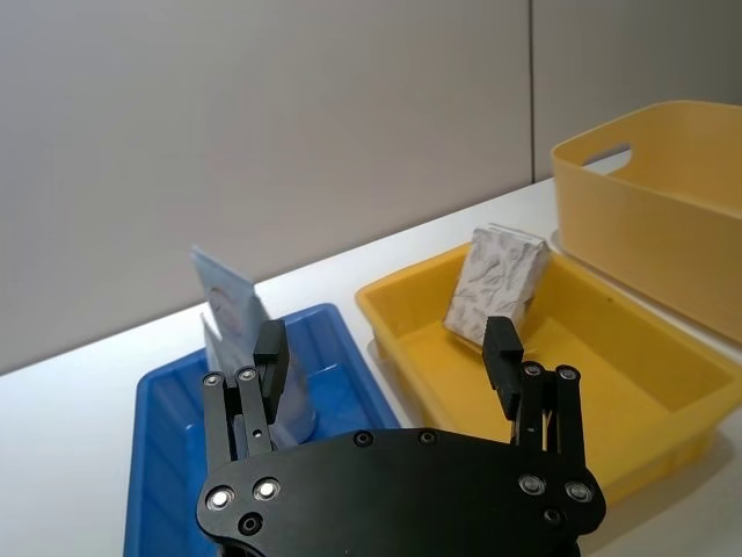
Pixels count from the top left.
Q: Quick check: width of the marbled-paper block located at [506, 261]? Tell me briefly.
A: Approximately 60 millimetres.
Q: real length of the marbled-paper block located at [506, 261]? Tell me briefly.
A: Best guess, 98 millimetres.
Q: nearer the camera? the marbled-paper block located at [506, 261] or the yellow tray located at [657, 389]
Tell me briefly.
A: The closer one is the yellow tray.
